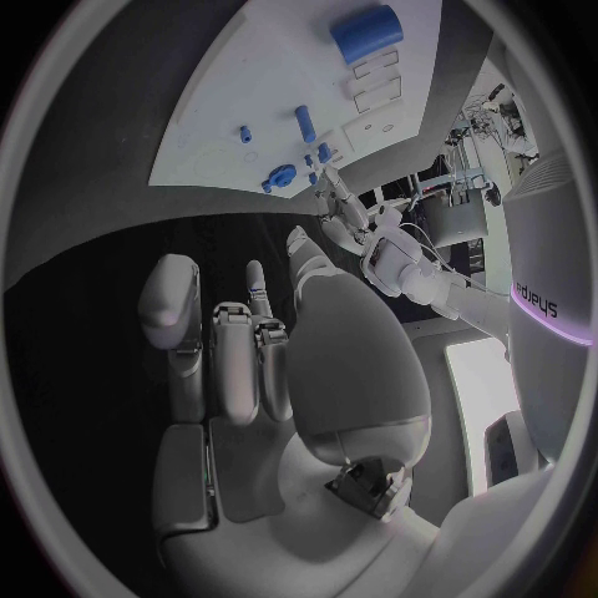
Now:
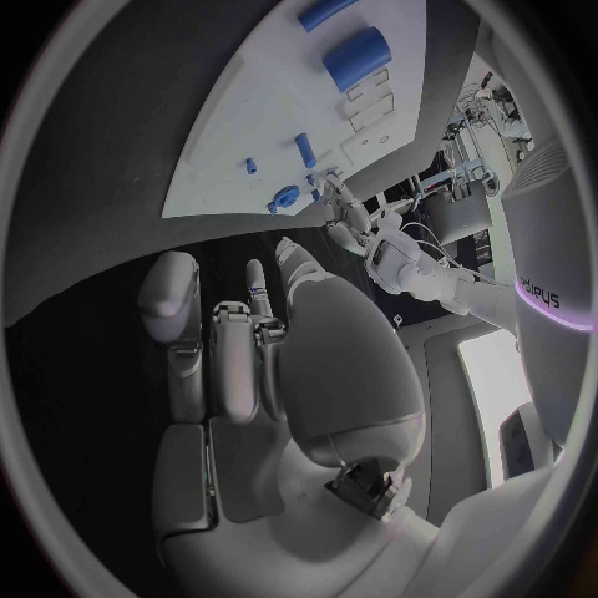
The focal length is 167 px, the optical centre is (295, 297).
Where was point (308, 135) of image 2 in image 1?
[309, 108]
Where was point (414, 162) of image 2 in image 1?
[416, 159]
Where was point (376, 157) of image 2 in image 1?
[378, 146]
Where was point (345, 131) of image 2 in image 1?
[348, 111]
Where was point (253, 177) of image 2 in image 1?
[247, 148]
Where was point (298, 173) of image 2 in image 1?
[296, 151]
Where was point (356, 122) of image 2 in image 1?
[361, 102]
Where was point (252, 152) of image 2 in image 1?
[248, 119]
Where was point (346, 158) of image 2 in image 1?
[348, 142]
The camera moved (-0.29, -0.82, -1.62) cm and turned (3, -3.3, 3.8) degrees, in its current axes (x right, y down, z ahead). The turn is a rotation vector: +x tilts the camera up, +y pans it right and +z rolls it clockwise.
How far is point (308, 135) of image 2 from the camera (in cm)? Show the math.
Same point in image 1: (309, 108)
Lens distortion: too large to triangulate
Depth by eye ≈ 18.6 cm
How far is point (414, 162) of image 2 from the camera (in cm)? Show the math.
Same point in image 1: (416, 159)
Lens distortion: too large to triangulate
Depth by eye ≈ 41.9 cm
